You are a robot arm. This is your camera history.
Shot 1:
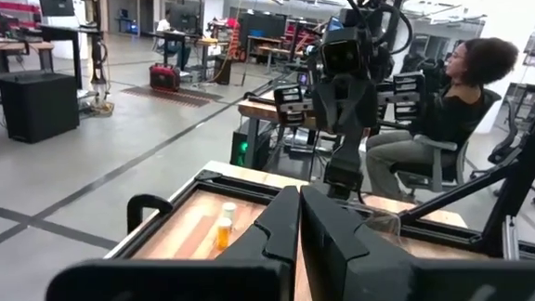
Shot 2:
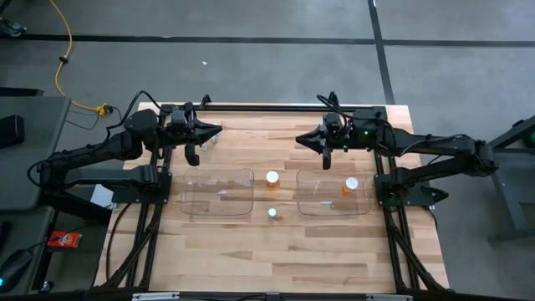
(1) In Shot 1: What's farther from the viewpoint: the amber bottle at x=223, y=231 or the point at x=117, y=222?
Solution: point at x=117, y=222
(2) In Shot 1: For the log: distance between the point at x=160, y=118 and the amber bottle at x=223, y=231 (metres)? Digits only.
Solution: 3.91
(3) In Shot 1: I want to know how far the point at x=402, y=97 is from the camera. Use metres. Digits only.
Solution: 0.39
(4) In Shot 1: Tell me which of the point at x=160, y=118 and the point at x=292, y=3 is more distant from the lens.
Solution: point at x=292, y=3
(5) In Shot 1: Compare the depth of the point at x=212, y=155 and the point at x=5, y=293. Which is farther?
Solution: point at x=212, y=155
